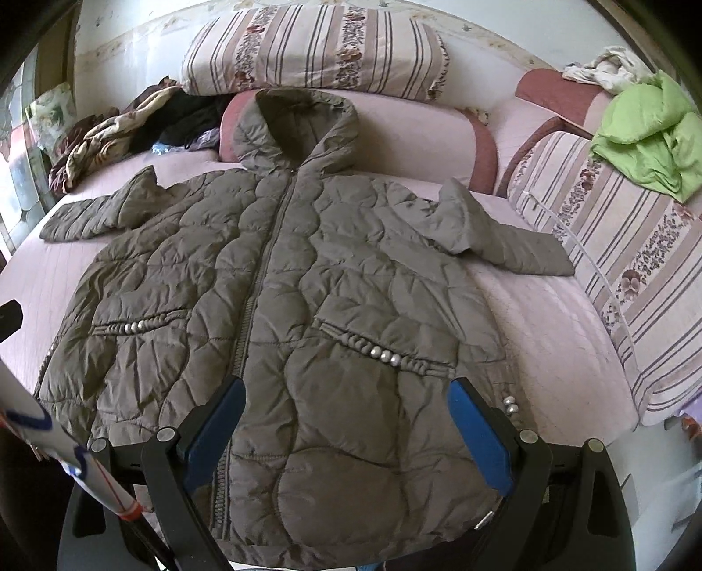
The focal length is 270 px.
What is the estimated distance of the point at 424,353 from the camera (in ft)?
0.780

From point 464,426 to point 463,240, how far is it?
0.325 m

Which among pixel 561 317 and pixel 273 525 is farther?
pixel 561 317

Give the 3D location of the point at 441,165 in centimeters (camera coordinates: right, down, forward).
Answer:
(26.2, -37.9, 64.4)

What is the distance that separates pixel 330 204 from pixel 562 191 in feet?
1.900

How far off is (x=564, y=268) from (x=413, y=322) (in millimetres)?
451

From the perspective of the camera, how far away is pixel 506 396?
20.4 centimetres

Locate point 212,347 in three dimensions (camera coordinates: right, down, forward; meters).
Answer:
(-0.115, 0.039, 0.208)

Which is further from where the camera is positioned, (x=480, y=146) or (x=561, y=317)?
(x=480, y=146)

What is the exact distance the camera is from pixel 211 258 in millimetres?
290

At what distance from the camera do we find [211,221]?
13.66 inches

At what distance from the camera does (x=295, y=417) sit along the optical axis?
0.587 feet

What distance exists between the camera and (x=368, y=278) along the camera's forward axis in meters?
0.295

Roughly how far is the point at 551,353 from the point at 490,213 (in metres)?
0.422

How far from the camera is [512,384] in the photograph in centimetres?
21.4

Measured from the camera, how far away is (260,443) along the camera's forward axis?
6.39 inches

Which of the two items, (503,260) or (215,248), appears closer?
(215,248)

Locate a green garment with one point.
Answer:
[650, 136]
